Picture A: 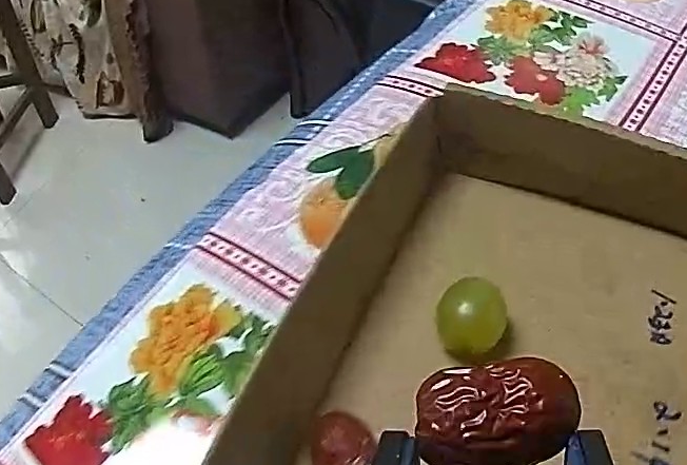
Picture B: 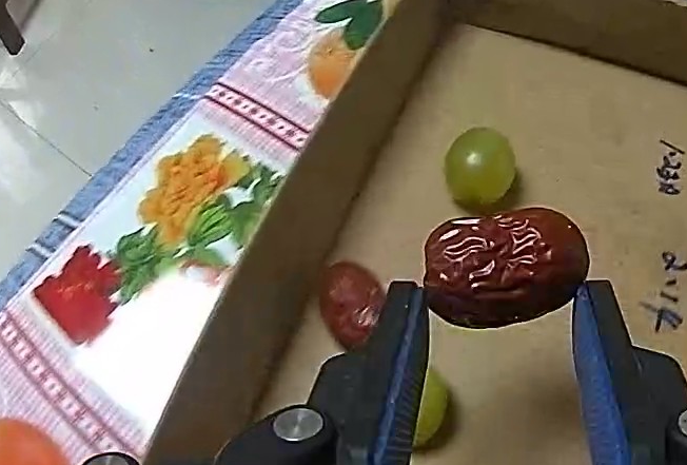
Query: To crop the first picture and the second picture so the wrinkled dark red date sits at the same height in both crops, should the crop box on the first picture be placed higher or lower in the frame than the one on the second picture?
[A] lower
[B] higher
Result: A
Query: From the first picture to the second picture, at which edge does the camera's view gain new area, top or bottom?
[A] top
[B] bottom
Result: B
